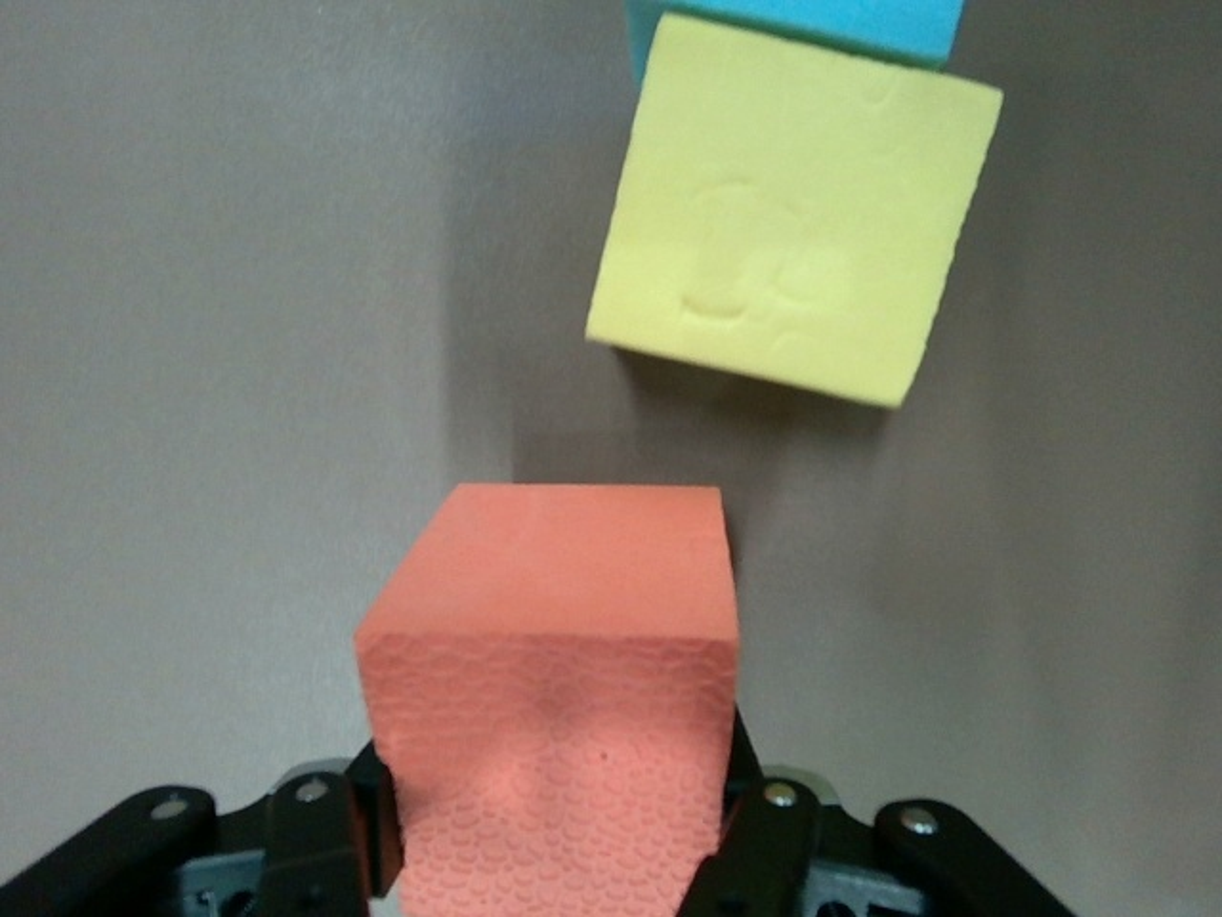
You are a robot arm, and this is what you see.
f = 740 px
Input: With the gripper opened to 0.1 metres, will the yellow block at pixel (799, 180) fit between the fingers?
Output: Yep.
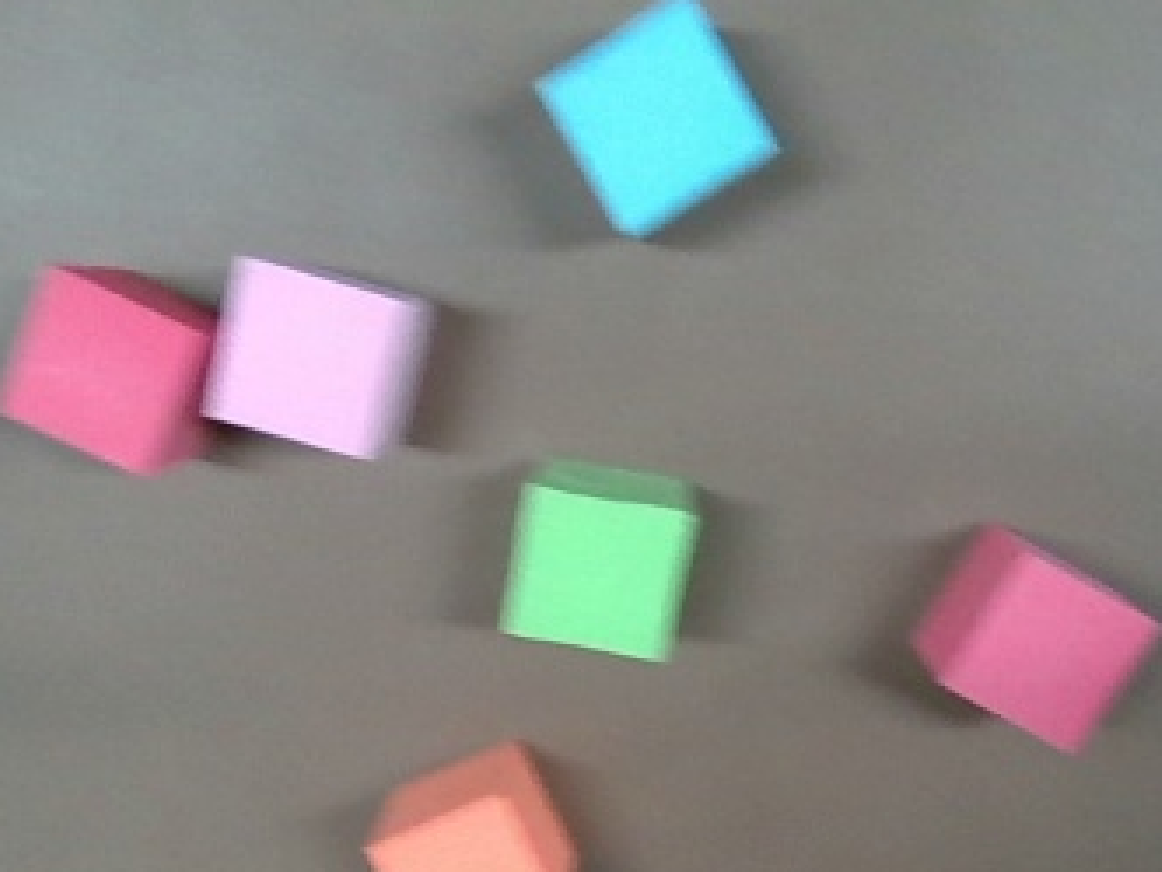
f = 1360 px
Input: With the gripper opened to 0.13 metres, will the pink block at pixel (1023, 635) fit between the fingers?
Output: Yep.
